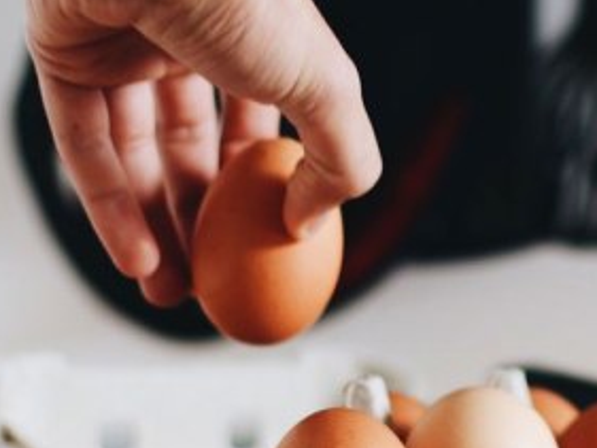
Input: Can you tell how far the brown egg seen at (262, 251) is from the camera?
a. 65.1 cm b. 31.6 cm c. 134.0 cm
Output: a. 65.1 cm
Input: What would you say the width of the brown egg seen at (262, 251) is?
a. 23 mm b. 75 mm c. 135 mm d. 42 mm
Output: d. 42 mm
